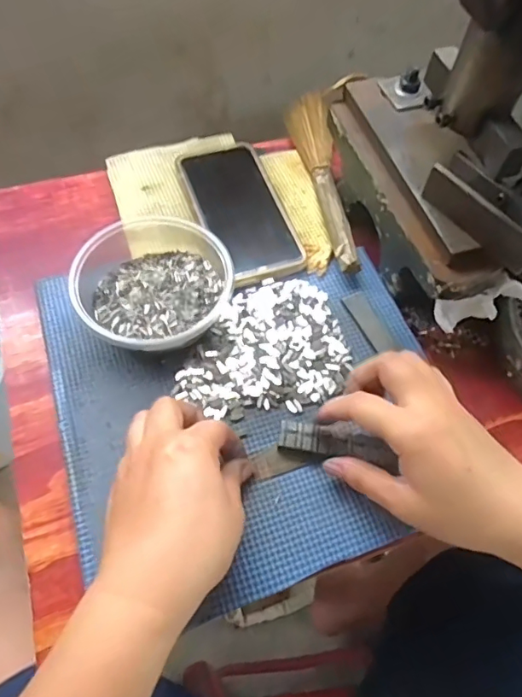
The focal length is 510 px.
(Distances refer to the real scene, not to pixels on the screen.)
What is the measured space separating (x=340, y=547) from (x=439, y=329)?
183mm

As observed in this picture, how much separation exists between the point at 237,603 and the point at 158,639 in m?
0.08

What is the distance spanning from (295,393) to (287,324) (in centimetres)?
5.7

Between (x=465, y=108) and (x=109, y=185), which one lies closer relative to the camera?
(x=465, y=108)

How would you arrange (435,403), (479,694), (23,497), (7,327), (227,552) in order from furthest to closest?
(479,694) > (7,327) > (23,497) > (435,403) > (227,552)

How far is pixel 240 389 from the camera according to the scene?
0.37 metres

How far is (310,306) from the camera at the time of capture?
40.8cm

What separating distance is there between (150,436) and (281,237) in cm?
21.9

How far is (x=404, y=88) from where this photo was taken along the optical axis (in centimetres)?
42.6

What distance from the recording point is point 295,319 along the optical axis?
0.40 metres

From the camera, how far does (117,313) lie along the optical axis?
0.37 m

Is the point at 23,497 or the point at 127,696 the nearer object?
the point at 127,696

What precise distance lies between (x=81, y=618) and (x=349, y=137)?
392 mm

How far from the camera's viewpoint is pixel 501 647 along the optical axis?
1.555 ft

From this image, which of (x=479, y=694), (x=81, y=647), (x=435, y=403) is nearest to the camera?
(x=81, y=647)

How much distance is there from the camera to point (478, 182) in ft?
1.14

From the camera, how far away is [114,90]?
0.61 metres

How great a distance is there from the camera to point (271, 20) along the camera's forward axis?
57.6 centimetres

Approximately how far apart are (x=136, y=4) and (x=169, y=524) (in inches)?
22.57

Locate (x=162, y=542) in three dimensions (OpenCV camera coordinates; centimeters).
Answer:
(-4.7, 9.3, 24.4)

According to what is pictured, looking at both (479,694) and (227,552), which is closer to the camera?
(227,552)

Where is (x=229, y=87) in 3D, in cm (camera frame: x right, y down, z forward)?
(-3.9, -31.9, 62.1)

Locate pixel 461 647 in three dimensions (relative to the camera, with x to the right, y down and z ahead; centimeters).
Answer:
(19.8, 29.6, 50.2)
